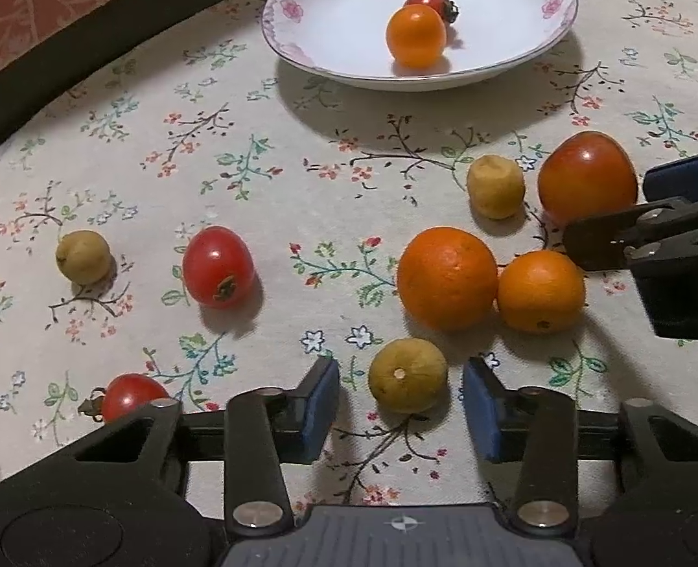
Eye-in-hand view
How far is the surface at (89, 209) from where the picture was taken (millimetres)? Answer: 248
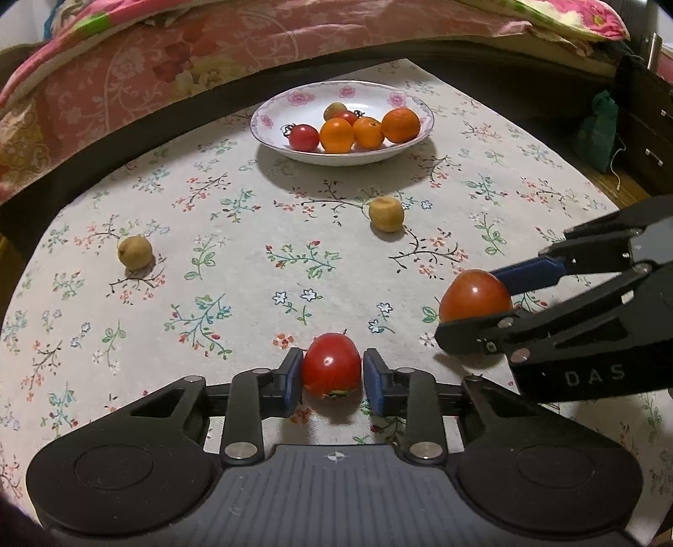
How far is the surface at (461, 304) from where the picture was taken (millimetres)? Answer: 154
